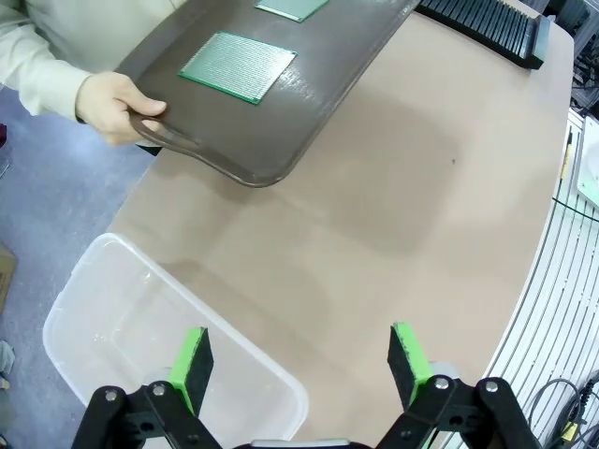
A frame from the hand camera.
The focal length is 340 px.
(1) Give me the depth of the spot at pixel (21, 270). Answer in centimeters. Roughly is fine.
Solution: 140 cm
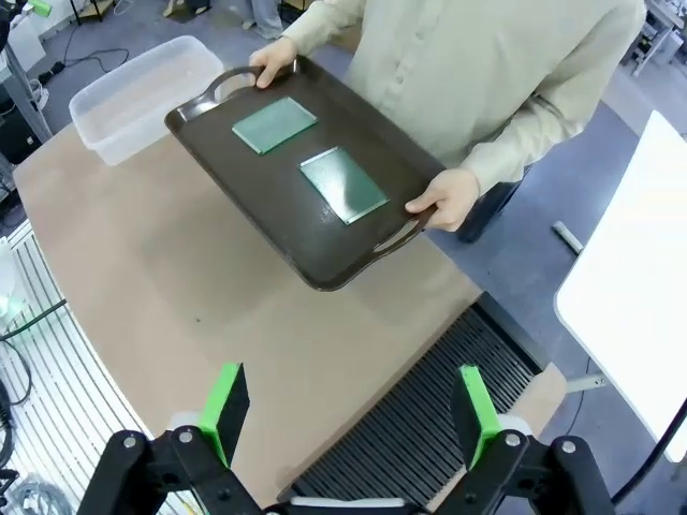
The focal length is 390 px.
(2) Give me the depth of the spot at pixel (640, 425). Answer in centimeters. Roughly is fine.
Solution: 147 cm
